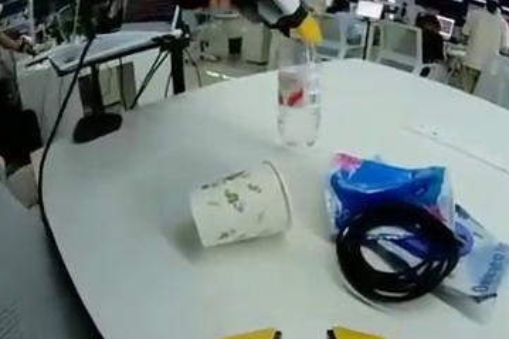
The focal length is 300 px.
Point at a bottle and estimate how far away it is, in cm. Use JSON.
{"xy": [299, 75], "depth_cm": 35.9}
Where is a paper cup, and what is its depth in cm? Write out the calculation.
Location: (245, 204)
Edge pixels: (194, 221), (286, 193)
Apparent span = √((286 - 194)² + (221 - 193)²) = 96 px
Physical span ≈ 8.2 cm
Distance from the camera = focal length · physical span / apparent span = 300 · 8.2 / 96 = 25.6 cm
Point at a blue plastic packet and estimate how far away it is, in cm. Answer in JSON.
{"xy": [362, 183], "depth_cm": 30.2}
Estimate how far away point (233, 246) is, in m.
0.275
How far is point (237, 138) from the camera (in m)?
0.456
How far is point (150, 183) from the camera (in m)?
0.344
